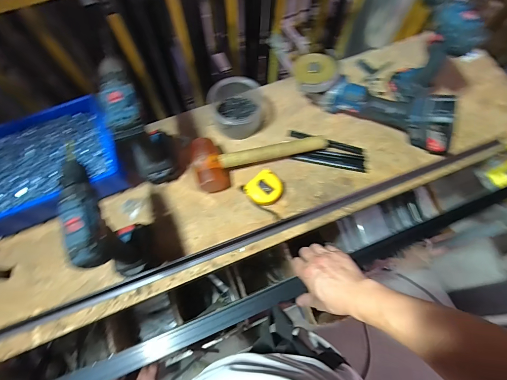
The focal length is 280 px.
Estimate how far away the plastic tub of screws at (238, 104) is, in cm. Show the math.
Opposite edges: (235, 76), (235, 139)
Real span ≈ 14.1 cm
Span in pixels = 139 − 76 = 63 px
Distance = focal length × real span ÷ span in pixels = 280 × 14.1 ÷ 63 = 62.7 cm
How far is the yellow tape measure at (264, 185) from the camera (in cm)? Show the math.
Opposite edges: (251, 200), (279, 177)
Real span ≈ 7.6 cm
Span in pixels = √((279 − 251)² + (200 − 177)²) = 36 px
Distance = focal length × real span ÷ span in pixels = 280 × 7.6 ÷ 36 = 59.1 cm
